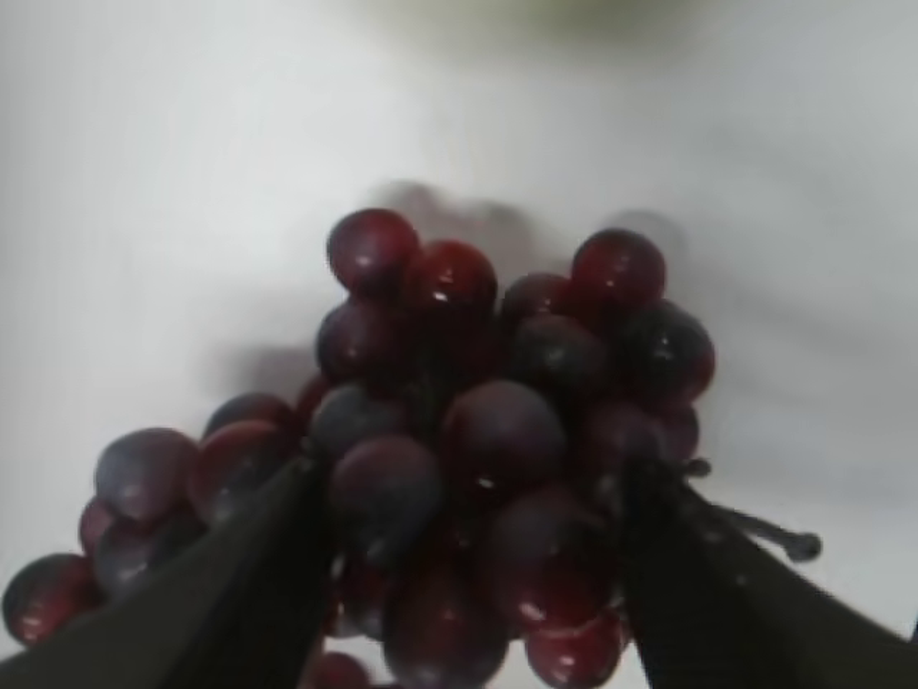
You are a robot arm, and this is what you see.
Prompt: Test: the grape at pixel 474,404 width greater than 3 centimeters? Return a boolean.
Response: False

